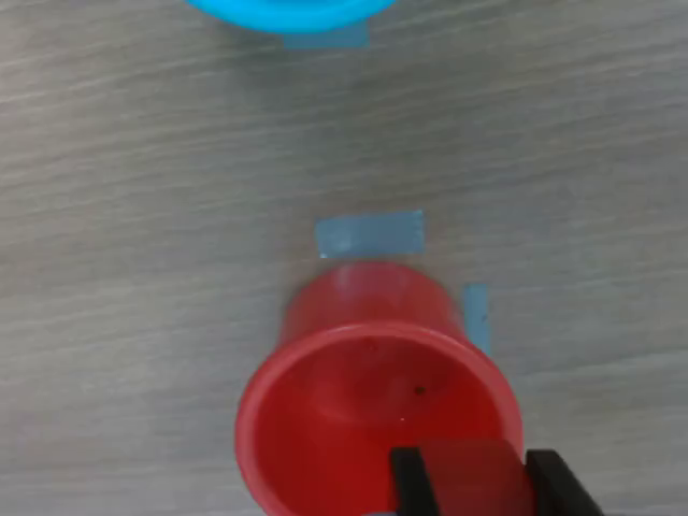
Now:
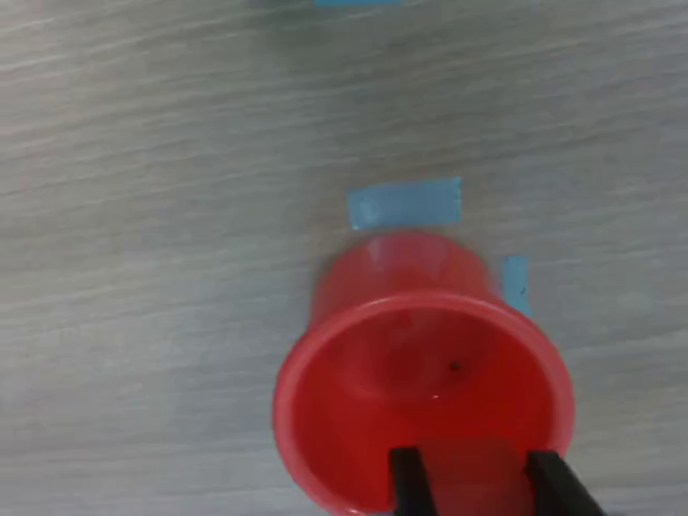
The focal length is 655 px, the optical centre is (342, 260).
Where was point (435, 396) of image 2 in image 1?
[401, 418]
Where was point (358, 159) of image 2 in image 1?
[326, 191]
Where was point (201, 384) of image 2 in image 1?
[175, 406]
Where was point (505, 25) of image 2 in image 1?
[462, 68]
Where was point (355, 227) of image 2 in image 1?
[322, 255]
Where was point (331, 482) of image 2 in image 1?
[295, 502]
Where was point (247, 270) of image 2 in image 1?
[220, 296]
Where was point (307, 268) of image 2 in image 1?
[278, 294]
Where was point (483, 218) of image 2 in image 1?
[445, 248]
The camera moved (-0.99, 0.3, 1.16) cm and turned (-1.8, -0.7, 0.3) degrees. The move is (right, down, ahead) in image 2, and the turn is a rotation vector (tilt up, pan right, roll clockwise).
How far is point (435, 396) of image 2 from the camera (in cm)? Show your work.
Match in image 1: (401, 418)
Lens distortion: small
Without the rotation = (401, 418) rotated by (1.8, 0.7, -0.3) degrees = (409, 396)
Disparity in x = 409 - 435 = -26 px
Pixels from centre = 409 - 342 = 67 px
Depth = (focal length * move right - pixels from centre * move ahead) / disparity = (655 * (-0.99) - 67 * 1.16) / (-26) = (-648.45 - 77.72) / (-26) = -726.17 / (-26) = 27.9 cm
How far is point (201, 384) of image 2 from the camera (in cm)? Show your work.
Match in image 1: (175, 406)
Lens distortion: small
Without the rotation = (175, 406) rotated by (1.8, 0.7, -0.3) degrees = (185, 385)
Disparity in x = 185 - 201 = -16 px
Pixels from centre = 185 - 342 = -157 px
Depth = (focal length * move right - pixels from centre * move ahead) / disparity = (655 * (-0.99) - (-157) * 1.16) / (-16) = (-648.45 - (-182.12)) / (-16) = -466.33 / (-16) = 29.1 cm
